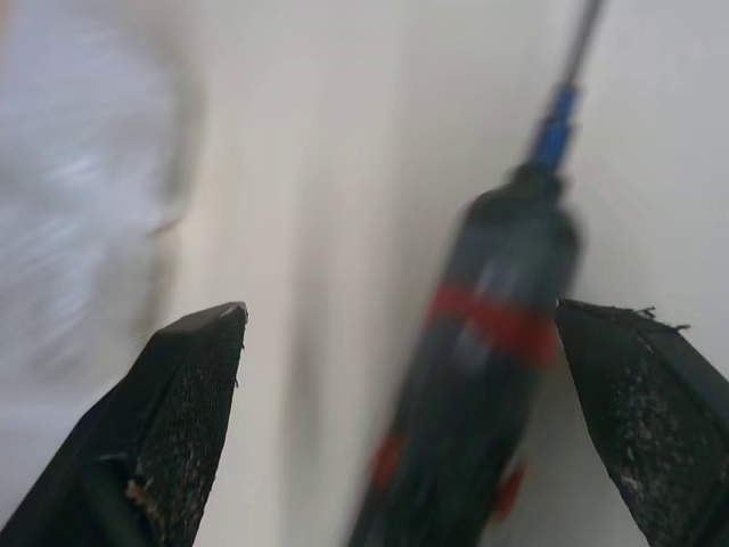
- From the camera, how far is pixel [198, 194]?
- Estimated at 7.8 inches.
- From the camera, how far is pixel [18, 133]?
- Estimated at 5.7 inches.
- From the camera, how far is pixel [21, 253]?
- Estimated at 5.8 inches.
- From the camera, how far is pixel [351, 202]?
- Estimated at 6.3 inches.
- From the camera, how far is pixel [398, 98]?
- Estimated at 6.2 inches.
